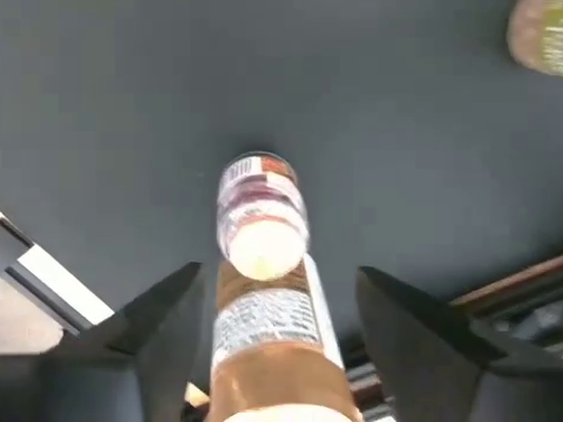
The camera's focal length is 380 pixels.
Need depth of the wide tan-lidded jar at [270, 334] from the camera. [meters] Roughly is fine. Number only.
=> 0.14
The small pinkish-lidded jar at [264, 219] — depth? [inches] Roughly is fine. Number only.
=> 6
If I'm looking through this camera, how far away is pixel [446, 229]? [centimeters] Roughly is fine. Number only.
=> 23
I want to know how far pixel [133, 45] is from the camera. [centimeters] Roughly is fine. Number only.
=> 16
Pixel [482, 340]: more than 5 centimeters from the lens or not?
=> Yes
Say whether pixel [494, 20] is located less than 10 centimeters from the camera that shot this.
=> No
